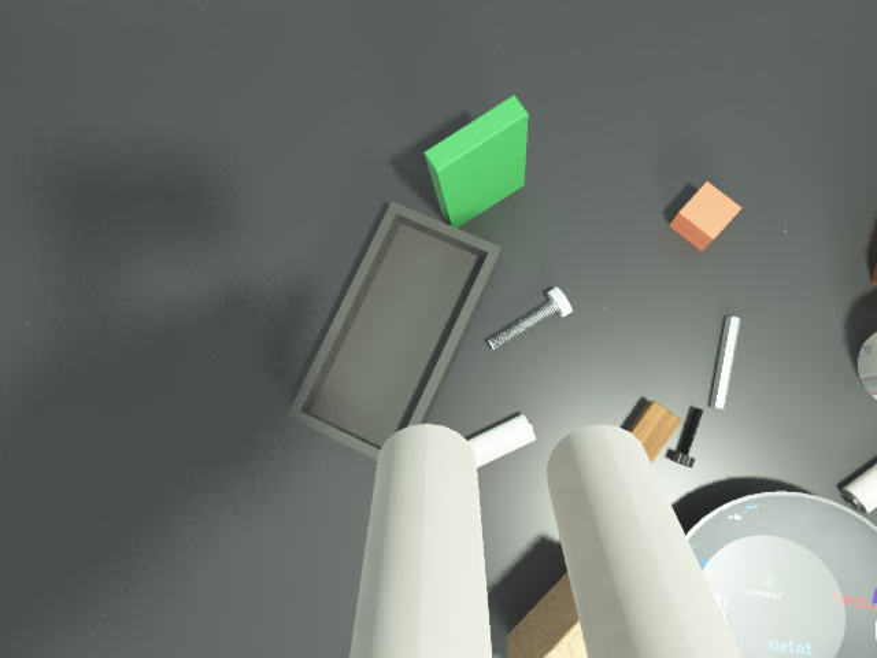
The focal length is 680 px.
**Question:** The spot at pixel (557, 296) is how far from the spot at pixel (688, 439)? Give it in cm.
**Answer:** 12.1

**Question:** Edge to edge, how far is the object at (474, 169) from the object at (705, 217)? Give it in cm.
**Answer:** 10.2

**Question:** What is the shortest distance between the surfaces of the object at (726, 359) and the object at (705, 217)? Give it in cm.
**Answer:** 4.7

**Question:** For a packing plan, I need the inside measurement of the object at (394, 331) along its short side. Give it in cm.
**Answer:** 6.7

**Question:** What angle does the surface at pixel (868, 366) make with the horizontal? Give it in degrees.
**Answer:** 86

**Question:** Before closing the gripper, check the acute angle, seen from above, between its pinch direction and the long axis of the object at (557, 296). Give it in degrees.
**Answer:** 32

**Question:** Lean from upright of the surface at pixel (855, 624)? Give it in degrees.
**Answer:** 53

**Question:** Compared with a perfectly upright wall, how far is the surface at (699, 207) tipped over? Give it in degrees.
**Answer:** 90

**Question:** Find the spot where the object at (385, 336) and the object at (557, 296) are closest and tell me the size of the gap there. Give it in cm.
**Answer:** 1.5

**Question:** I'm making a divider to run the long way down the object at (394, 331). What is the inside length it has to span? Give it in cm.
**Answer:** 14.3

